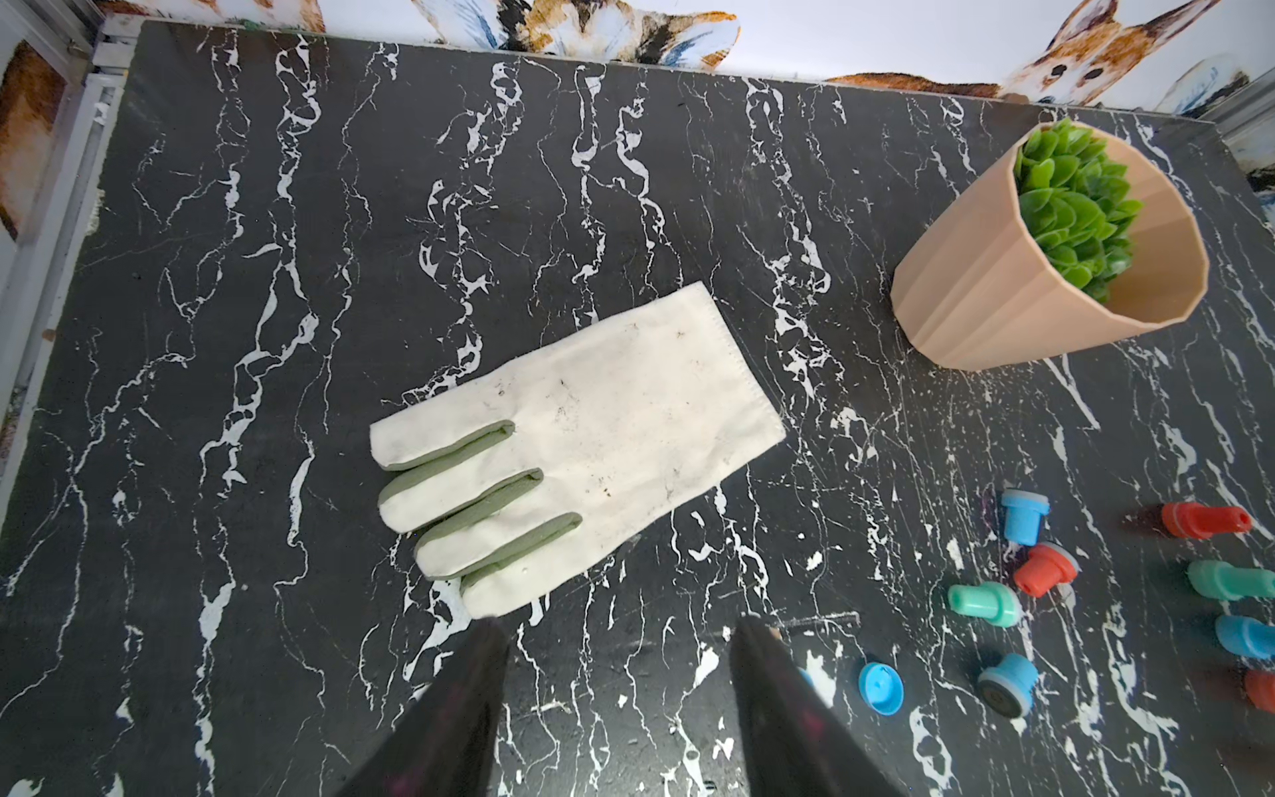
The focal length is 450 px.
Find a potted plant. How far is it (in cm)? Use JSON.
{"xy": [989, 303], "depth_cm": 28.7}
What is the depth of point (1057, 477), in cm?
35.8
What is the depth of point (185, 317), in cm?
28.5
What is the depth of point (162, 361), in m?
0.275
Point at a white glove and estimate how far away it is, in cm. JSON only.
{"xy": [551, 455], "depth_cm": 28.8}
